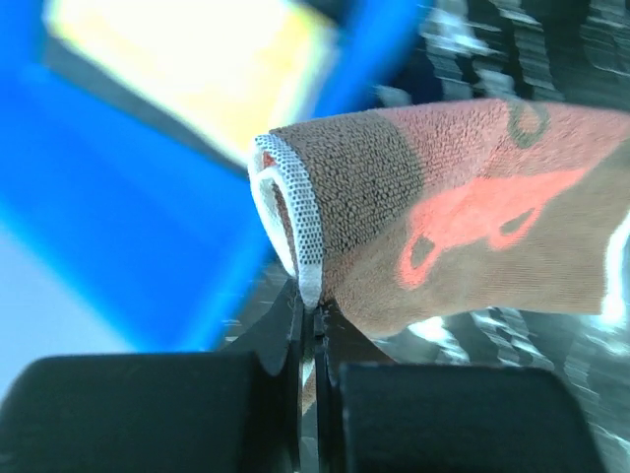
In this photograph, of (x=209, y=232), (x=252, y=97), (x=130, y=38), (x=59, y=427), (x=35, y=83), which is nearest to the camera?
(x=59, y=427)

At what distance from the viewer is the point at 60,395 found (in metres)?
0.032

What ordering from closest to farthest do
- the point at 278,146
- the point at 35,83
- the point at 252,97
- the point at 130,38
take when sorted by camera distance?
the point at 278,146, the point at 252,97, the point at 130,38, the point at 35,83

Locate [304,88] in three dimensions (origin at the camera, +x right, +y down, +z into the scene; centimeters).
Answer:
(-0.8, -10.4, 26.3)

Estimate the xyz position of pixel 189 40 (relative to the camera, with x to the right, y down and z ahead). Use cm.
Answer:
(-9.8, -15.3, 29.3)

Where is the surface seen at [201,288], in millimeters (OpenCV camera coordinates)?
(-99, 41, 329)

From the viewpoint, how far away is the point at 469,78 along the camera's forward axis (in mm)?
271

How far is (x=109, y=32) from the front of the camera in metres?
0.312

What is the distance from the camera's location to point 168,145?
36.9 centimetres

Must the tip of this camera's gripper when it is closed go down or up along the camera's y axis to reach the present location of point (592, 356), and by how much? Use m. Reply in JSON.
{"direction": "down", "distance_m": 0.067}

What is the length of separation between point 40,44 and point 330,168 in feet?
1.448

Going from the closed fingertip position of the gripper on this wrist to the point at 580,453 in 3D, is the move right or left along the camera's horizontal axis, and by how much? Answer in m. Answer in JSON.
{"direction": "right", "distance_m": 0.022}

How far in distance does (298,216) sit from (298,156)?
0.017m

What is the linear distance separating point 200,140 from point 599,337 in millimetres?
359

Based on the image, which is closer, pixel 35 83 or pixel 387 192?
pixel 387 192

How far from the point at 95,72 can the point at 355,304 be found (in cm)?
37.1

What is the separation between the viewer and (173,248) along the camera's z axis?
0.351m

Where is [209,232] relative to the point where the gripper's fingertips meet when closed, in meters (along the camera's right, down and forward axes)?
(-0.101, -0.027, 0.220)

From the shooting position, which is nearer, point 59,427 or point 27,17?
point 59,427

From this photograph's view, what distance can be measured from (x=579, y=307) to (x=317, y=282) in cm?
23.8

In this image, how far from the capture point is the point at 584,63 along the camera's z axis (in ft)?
0.800

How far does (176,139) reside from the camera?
1.190ft

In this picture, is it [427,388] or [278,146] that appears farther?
[278,146]

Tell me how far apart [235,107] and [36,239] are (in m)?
0.183

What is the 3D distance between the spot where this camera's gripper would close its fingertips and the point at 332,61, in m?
0.174

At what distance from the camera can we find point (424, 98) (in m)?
0.285

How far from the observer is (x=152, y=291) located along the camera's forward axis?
1.004 feet
